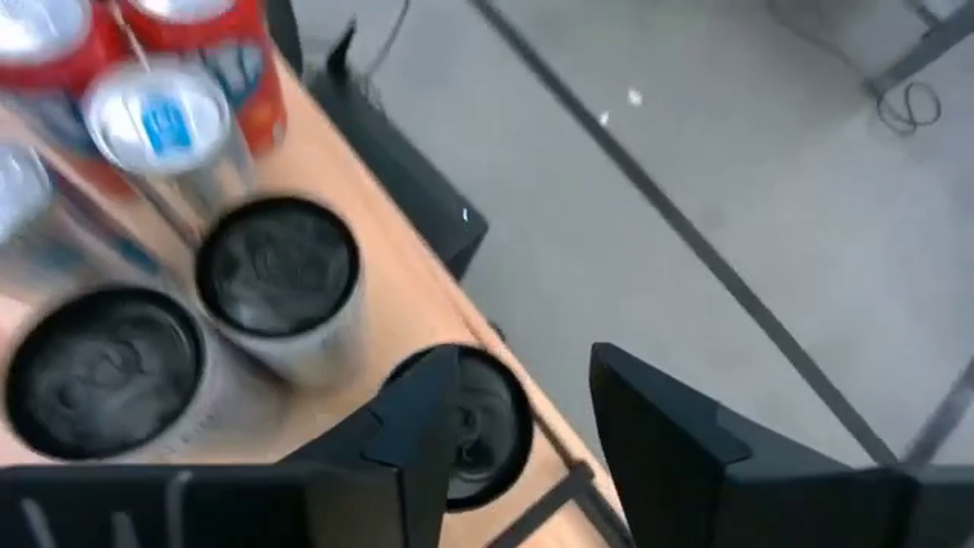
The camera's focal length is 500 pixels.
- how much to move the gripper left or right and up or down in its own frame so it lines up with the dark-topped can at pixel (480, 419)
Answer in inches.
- 0.5 in left; 1.9 in down.
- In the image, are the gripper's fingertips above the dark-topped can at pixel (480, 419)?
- Yes.
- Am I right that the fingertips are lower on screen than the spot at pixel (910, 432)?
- No.
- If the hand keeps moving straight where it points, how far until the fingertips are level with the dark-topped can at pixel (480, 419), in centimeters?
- 4.6 cm.
